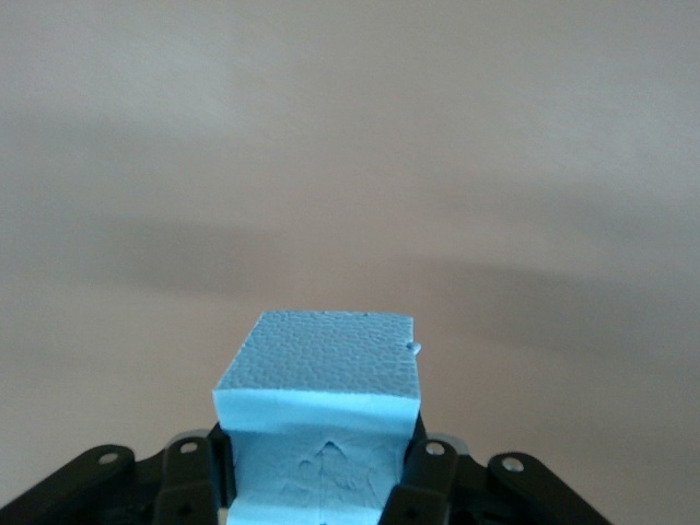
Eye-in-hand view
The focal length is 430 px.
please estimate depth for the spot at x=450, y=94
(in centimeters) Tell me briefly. 34.1 cm.
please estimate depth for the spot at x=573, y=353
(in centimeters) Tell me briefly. 39.7 cm.
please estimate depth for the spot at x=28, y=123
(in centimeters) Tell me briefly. 37.5 cm.
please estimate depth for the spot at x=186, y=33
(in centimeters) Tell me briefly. 34.3 cm.
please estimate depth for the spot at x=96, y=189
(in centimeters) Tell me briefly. 38.8 cm.
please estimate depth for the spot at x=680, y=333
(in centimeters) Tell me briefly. 38.3 cm.
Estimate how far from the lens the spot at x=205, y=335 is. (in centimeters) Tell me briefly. Looks like 42.3 cm.
